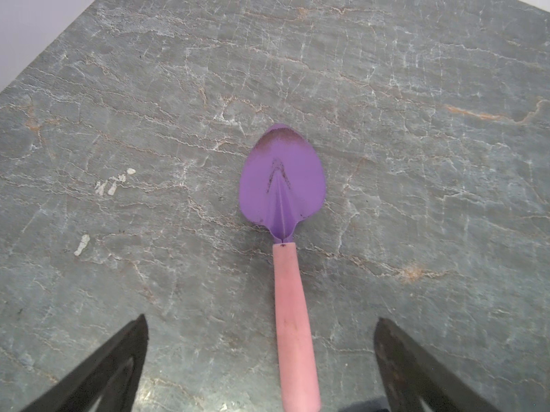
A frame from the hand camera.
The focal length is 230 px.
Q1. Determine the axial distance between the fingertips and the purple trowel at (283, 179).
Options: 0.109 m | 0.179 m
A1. 0.109 m

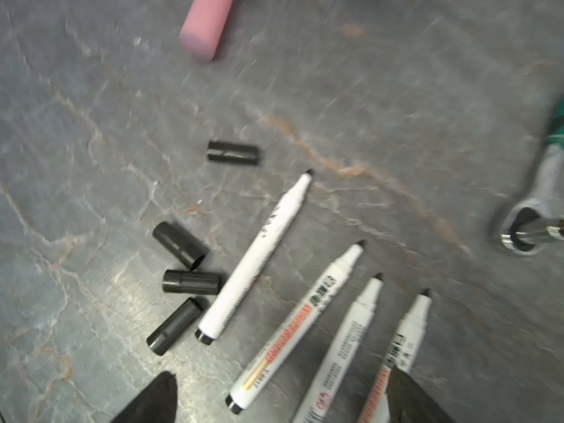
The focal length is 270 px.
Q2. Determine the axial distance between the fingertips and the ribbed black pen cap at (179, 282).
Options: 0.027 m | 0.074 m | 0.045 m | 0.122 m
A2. 0.074 m

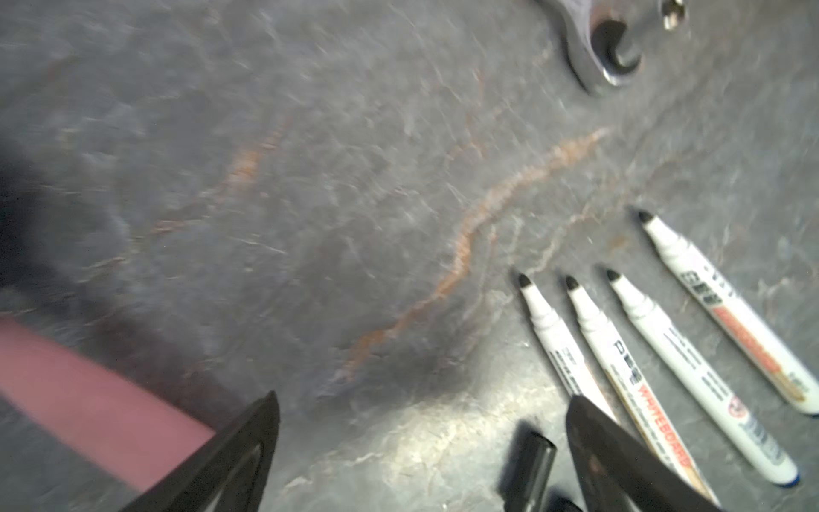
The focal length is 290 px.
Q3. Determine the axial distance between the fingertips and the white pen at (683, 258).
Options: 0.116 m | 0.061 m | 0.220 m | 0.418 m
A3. 0.061 m

